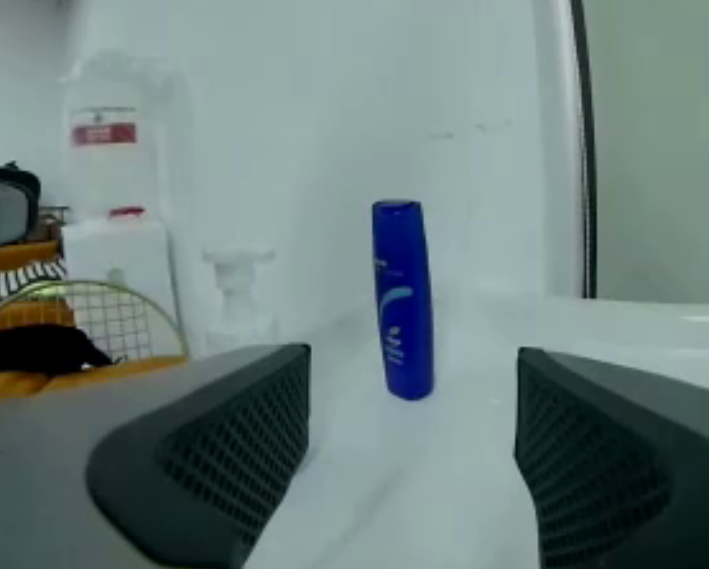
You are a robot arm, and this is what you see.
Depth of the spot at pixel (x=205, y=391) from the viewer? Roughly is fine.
roughly 8 centimeters
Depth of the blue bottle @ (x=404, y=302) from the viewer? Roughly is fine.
roughly 33 centimeters
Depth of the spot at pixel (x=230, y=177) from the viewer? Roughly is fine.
roughly 79 centimeters
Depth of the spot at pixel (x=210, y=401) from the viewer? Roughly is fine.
roughly 7 centimeters
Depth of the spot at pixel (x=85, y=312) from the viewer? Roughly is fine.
roughly 94 centimeters
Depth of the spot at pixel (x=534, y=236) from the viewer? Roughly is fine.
roughly 39 centimeters
